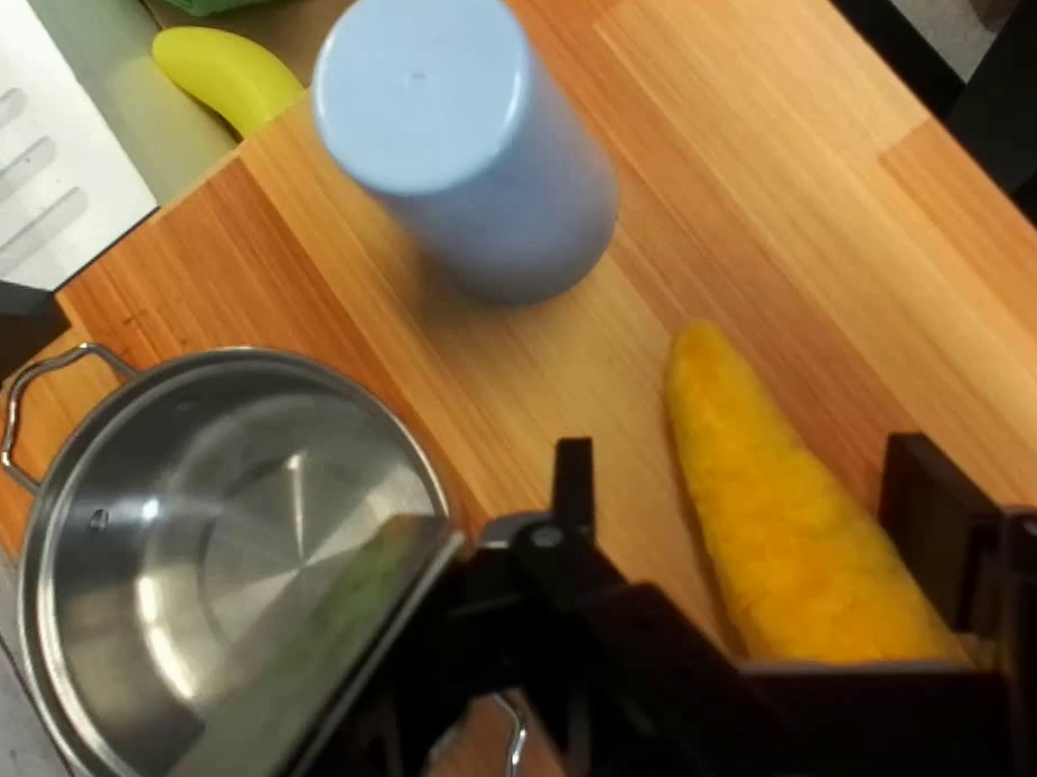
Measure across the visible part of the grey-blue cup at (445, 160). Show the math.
Actual span ≈ 3.8 cm
Edges: (390, 212), (546, 68)
Apparent span = √((546 - 390)² + (212 - 68)²) = 212 px
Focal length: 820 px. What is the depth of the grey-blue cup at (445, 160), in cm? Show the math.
Distance from the camera = focal length × actual span / apparent span = 820 × 3.8 / 212 = 14.7 cm
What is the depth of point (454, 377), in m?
0.208
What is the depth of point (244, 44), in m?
0.325
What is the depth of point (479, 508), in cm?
20.3
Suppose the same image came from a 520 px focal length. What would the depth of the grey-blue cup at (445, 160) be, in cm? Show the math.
Distance from the camera = focal length × actual span / apparent span = 520 × 3.8 / 212 = 9.3 cm
